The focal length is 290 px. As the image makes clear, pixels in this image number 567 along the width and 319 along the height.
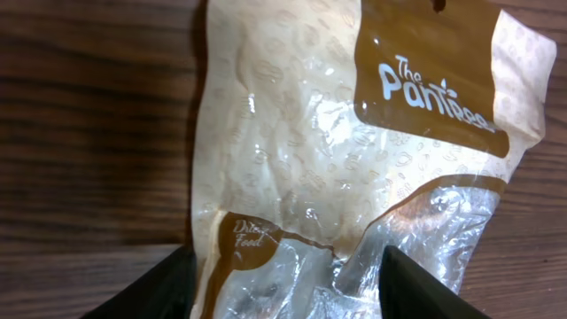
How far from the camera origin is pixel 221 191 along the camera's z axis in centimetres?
9.2

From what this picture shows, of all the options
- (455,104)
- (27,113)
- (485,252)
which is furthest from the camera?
(485,252)

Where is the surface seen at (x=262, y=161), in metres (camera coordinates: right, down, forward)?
(-0.006, 0.000, 0.087)

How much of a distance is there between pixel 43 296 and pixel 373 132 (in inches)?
4.75

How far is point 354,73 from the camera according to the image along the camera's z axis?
0.280 ft

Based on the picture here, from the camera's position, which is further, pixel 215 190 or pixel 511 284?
pixel 511 284

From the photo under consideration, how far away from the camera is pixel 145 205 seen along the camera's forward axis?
0.098 metres

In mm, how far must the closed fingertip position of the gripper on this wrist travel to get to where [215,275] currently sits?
23

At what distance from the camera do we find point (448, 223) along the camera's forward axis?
0.376 feet

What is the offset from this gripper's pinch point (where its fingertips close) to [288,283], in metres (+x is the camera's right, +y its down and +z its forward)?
(0.002, 0.009, 0.004)

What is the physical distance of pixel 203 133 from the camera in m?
0.091

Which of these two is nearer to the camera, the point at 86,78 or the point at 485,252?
the point at 86,78

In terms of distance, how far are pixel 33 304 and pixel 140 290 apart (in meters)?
0.061

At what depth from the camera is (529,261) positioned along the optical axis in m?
0.179

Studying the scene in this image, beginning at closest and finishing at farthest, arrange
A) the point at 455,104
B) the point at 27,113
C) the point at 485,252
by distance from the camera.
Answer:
the point at 27,113
the point at 455,104
the point at 485,252

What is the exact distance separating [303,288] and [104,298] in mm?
71

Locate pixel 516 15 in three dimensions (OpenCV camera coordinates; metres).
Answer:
(0.102, -0.064, 0.125)

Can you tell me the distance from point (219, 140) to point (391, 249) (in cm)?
6.1

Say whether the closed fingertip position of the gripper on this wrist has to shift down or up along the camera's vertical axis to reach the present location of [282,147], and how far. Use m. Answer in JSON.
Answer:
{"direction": "up", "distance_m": 0.038}

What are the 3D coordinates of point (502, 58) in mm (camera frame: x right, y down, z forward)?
(93, -44, 121)

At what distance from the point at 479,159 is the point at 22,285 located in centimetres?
16.3

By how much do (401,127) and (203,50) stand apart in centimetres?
6.7

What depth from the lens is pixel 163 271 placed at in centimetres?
7.6

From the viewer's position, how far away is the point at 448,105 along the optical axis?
0.100 m

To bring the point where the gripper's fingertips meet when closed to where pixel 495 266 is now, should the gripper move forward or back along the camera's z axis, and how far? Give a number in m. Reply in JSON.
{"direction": "forward", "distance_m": 0.074}

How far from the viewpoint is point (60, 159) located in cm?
8.6

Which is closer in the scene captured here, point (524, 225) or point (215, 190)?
point (215, 190)
